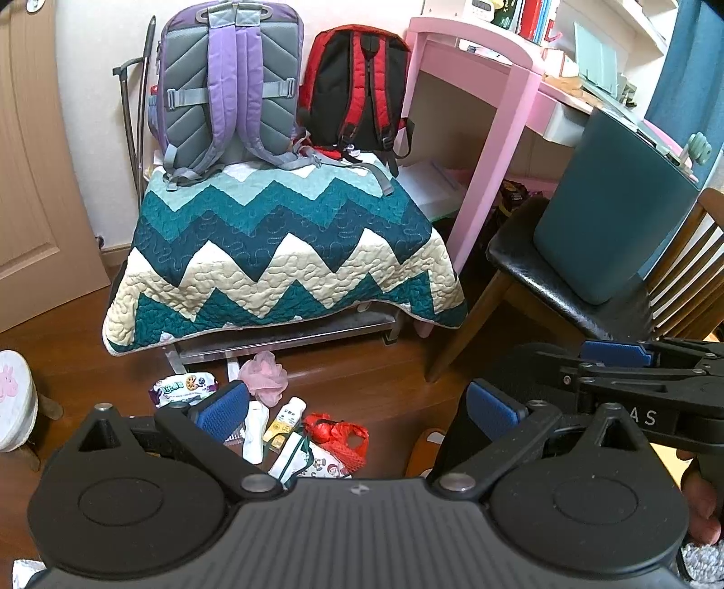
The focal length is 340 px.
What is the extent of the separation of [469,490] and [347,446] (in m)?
0.704

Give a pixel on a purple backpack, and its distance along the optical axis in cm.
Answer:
(231, 86), 53.0 cm

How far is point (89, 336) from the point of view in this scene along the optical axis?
2.530ft

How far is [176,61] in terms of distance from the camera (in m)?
0.467

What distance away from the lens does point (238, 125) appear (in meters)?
0.617

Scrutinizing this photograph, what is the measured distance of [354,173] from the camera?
78.0cm

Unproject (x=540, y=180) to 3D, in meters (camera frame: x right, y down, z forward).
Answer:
(0.804, -0.530, 1.265)

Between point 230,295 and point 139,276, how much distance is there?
16.9cm

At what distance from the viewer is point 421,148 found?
1031 millimetres

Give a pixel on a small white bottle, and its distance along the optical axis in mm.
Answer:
(287, 419), 695 mm

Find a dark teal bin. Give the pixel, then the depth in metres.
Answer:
(612, 217), 0.405 metres

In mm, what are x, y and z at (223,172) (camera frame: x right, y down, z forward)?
(-315, -301, 710)

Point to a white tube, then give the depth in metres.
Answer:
(254, 433), 0.668 metres

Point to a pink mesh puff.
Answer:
(263,377)

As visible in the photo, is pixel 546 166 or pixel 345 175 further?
pixel 546 166

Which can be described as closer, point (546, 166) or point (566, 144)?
point (566, 144)

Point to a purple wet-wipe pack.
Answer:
(184, 388)

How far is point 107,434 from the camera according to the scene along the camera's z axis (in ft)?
0.242

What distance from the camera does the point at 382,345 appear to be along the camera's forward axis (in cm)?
92.0

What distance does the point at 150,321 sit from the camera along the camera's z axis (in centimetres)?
54.2

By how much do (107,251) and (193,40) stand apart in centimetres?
77.9

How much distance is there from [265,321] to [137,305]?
0.855 ft

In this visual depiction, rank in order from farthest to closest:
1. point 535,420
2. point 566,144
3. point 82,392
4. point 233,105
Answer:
1. point 82,392
2. point 233,105
3. point 566,144
4. point 535,420
